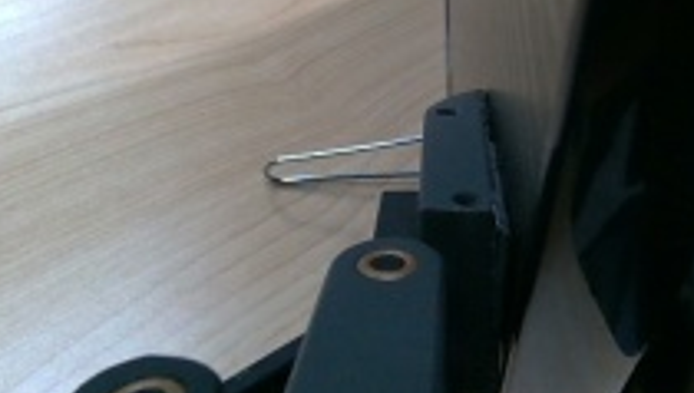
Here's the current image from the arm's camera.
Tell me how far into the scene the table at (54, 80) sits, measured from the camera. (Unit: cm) Depth: 28.8 cm.
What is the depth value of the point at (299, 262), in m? 0.269 m, roughly.
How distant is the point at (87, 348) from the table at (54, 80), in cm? It's about 10.8 cm.
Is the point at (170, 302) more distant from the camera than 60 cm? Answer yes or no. No
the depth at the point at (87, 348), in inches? Around 9.4 in.
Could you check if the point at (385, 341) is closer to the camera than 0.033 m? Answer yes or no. No
